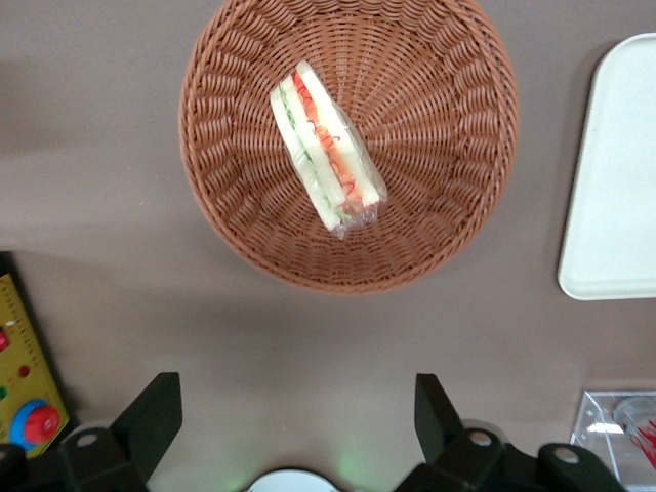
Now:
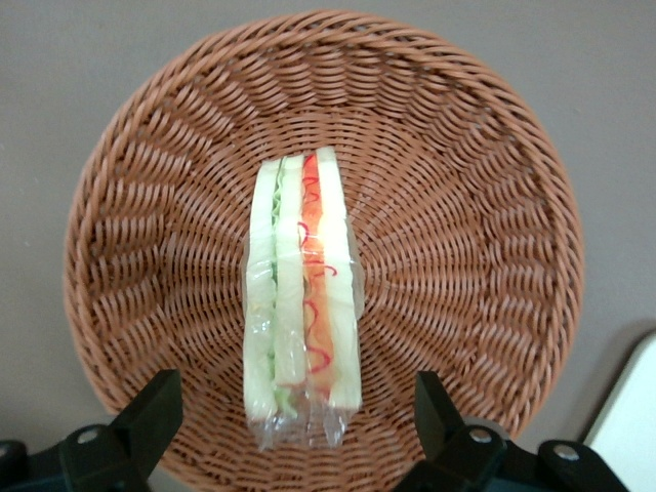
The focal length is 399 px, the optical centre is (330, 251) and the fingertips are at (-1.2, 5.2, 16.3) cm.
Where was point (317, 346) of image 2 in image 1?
[345, 181]
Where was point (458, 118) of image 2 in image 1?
[418, 5]
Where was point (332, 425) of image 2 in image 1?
[369, 213]
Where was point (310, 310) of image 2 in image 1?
[334, 165]
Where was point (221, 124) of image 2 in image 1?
[254, 48]
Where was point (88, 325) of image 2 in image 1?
[217, 215]
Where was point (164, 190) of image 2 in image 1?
[228, 100]
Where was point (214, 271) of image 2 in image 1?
[270, 153]
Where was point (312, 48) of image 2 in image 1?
out of view
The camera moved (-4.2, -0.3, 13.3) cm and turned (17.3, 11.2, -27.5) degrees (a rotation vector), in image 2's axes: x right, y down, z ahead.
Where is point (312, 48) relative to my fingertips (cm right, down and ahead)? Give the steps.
In image 1: out of view, so can't triangulate
Depth ≈ 21.3 cm
Right of the camera = (x - centre x) × depth / focal length = (312 - 330) × 21.3 / 399 = -1.0 cm
Down from the camera = (y - centre y) × depth / focal length = (48 - 251) × 21.3 / 399 = -10.8 cm
From the fingertips = (right, down, depth) - fingertips = (-1.0, -10.8, 21.3) - (-1.2, 5.2, 16.3) = (0.2, -16.0, 5.0) cm
Between the fingers? no
